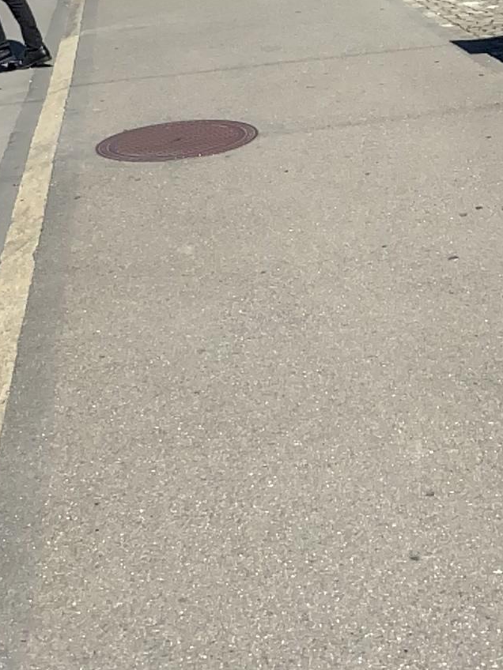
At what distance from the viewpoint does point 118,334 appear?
358 centimetres

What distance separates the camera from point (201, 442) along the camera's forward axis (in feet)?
9.67

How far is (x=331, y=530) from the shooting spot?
8.36 ft

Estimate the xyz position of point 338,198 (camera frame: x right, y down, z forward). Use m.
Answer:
(0.31, -0.48, 4.46)

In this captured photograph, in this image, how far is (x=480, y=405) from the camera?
2.97 metres

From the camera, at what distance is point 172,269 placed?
400 centimetres

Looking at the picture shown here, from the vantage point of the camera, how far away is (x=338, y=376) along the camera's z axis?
318cm

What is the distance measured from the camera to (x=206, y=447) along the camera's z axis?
9.58ft

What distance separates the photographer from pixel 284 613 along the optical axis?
7.58 ft

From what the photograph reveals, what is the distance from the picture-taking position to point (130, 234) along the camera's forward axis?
4.34 meters
